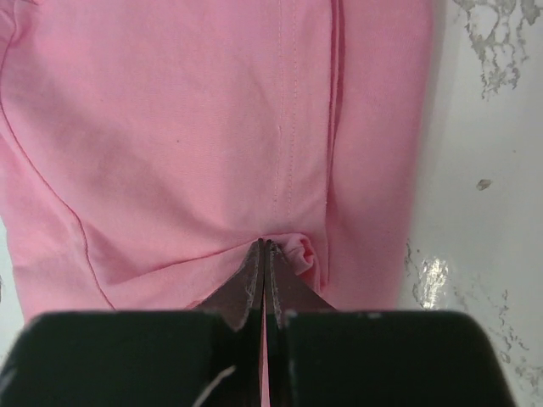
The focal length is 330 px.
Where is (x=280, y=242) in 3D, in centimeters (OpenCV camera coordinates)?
(0.5, 1.7, 14.5)

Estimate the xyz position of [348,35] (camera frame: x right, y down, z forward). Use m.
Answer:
(0.032, -0.069, 0.134)

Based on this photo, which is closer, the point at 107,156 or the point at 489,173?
the point at 489,173

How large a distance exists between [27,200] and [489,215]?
0.236m

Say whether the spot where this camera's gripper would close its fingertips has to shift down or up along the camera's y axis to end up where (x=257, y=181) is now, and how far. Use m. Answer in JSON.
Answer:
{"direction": "up", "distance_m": 0.031}

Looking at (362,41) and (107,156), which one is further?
(107,156)

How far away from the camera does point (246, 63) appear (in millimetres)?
148

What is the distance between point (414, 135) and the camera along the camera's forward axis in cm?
13.2

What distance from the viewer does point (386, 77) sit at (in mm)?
132

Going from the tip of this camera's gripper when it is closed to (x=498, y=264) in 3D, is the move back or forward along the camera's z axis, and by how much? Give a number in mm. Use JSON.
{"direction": "back", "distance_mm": 23}

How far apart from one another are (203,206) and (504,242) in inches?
4.97

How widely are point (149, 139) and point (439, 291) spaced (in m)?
0.150

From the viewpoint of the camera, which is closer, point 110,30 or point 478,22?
point 478,22

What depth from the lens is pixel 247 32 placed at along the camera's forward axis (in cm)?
14.5

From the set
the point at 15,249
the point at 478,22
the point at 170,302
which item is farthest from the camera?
the point at 15,249

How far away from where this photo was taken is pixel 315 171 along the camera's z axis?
141 millimetres

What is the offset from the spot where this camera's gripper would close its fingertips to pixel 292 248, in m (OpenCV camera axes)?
(0.012, -0.002, -0.006)

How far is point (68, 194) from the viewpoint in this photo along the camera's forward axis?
18.1cm

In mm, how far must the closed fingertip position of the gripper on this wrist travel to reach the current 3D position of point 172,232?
49

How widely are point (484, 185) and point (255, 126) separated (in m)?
0.095

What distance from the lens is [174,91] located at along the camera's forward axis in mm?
161

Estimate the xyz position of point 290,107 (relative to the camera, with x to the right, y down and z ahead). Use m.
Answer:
(0.009, -0.042, 0.142)

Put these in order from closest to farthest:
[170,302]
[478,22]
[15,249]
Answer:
[478,22] → [170,302] → [15,249]

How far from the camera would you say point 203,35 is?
0.501 feet

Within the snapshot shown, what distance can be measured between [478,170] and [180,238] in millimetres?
133

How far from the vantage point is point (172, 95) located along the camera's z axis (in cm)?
16.1

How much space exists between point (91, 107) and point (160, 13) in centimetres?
6.1
